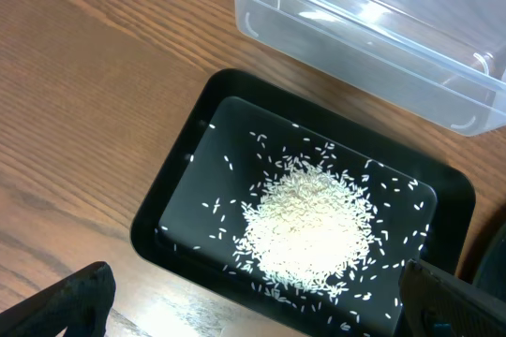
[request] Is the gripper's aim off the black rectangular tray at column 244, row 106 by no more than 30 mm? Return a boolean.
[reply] true
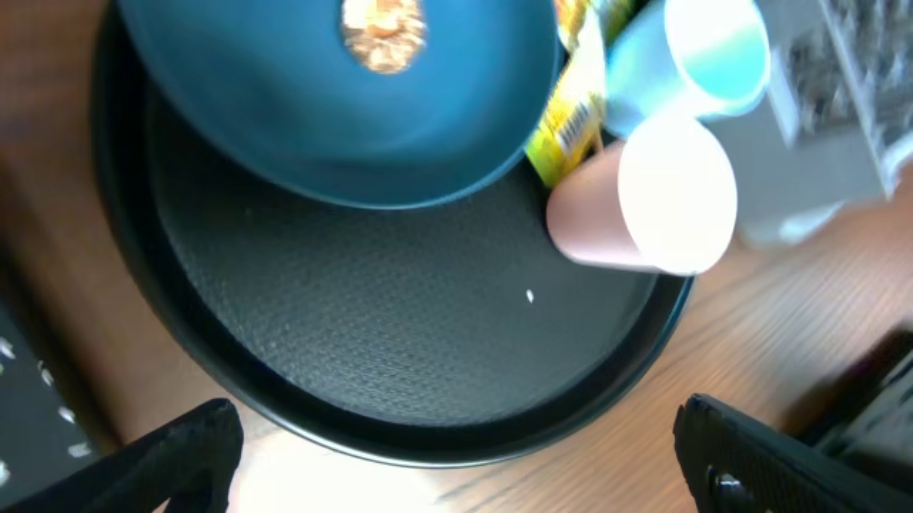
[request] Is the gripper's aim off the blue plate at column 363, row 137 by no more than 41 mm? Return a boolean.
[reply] false
